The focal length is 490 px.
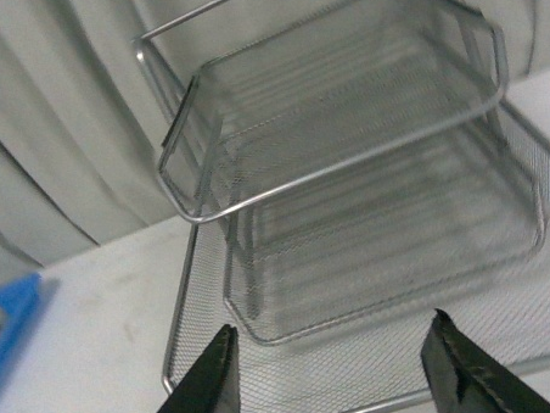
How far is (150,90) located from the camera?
2.022ft

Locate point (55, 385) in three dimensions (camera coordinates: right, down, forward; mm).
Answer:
(-249, 203, 538)

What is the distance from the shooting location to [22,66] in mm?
588

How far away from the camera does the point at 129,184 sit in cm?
68.8

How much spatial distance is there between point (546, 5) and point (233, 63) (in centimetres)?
39.2

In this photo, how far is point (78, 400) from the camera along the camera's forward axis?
0.504m

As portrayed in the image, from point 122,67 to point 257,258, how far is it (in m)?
0.287

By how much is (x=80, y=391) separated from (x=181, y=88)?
386 mm

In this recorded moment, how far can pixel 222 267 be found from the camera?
480 mm

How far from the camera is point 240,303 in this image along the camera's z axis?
511 mm

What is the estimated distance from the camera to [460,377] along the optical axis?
80 millimetres

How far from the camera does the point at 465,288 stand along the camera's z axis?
0.410 m

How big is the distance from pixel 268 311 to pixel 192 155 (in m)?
0.173

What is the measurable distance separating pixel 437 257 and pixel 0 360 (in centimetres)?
55.5

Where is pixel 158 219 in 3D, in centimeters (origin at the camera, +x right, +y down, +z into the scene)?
(-17.7, 2.1, 73.7)

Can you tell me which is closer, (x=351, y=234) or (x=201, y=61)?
(x=351, y=234)

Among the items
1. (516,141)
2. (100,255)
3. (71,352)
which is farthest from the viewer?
(100,255)

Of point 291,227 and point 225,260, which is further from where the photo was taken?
point 291,227

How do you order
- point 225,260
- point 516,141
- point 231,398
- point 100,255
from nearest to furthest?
1. point 231,398
2. point 516,141
3. point 225,260
4. point 100,255

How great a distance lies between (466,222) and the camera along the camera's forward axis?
1.559ft

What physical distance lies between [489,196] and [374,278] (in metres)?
0.149

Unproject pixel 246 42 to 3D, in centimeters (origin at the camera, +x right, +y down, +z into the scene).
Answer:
(-3.7, -21.2, 63.3)
